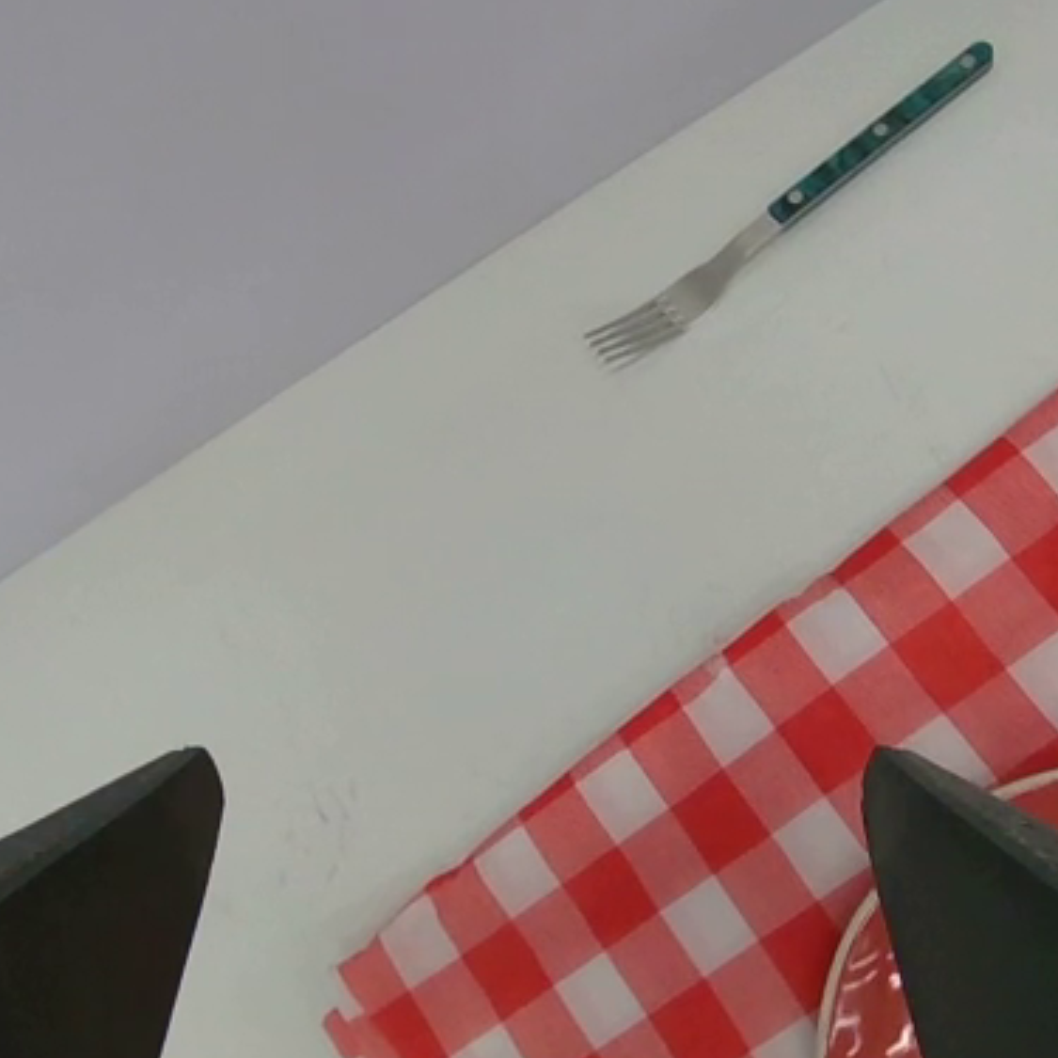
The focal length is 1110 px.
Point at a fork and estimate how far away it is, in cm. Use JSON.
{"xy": [658, 323], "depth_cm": 52.2}
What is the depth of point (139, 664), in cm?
60.7
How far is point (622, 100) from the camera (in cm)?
51.2
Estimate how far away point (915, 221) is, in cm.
48.5
